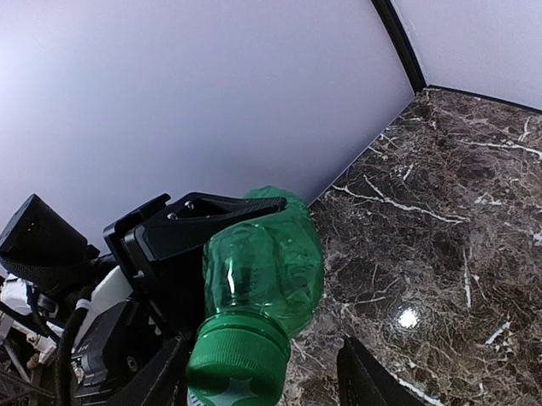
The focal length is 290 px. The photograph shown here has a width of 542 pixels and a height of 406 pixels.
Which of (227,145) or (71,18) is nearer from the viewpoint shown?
(71,18)

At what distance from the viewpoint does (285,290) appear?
106 mm

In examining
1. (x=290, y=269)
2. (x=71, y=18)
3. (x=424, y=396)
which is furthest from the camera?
(x=71, y=18)

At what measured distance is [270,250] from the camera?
115mm

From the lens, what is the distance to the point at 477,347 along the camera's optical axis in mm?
258

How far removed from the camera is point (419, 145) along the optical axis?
1.684 feet

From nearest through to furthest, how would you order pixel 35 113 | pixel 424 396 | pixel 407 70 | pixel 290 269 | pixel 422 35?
pixel 290 269 < pixel 424 396 < pixel 35 113 < pixel 422 35 < pixel 407 70

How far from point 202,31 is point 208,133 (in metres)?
0.183

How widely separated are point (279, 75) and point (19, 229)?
48.5cm

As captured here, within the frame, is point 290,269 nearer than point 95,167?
Yes

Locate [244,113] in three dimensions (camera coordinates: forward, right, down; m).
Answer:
(0.514, -0.047, -0.163)

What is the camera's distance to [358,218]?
50.0 cm

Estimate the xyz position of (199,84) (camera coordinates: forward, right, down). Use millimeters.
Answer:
(461, -121, -202)

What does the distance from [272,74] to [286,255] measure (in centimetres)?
46.7

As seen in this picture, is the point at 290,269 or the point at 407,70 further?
the point at 407,70

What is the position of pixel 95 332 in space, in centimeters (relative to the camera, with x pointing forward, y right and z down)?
(9.9, -7.4, 5.4)

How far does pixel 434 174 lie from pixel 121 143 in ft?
1.762

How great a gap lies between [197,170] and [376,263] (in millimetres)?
346

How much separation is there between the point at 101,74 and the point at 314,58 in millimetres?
392

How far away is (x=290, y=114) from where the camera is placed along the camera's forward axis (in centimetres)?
55.2

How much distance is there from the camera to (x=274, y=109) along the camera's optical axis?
0.535 meters

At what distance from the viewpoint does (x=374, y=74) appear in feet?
1.959

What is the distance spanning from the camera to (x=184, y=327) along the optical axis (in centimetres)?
15.8
